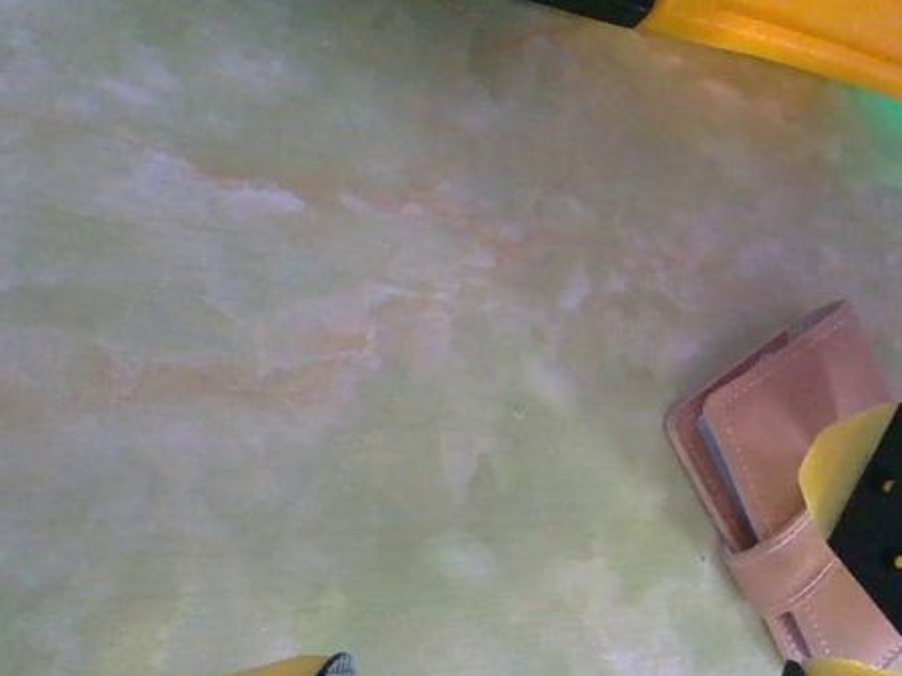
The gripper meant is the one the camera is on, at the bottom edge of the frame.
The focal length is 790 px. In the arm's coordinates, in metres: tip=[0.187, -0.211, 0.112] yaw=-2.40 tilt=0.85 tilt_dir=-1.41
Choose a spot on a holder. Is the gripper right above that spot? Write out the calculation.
Holder: at (782, 451)
Spot straight below the gripper: (337, 594)
Error right in the picture ≈ 0.124 m
Error up in the picture ≈ 0.039 m
Picture right, in the arm's axes = (cos(yaw), sin(yaw)) = (cos(-2.40), sin(-2.40)) = (-0.737, -0.675)
Picture up, in the arm's axes = (-sin(yaw), cos(yaw)) = (0.675, -0.737)
Move = error right × picture right + error up × picture up = 0.124 × (-0.737, -0.675) + 0.039 × (0.675, -0.737) = (-0.065, -0.112) m
New position = tip + move = (0.187, -0.211) + (-0.065, -0.112) = (0.122, -0.323) m
Distance to move = √((-0.065)² + (-0.112)²) = 0.129 m
Lined up (within 0.02 m)? 0.129 ≥ 0.02, so no
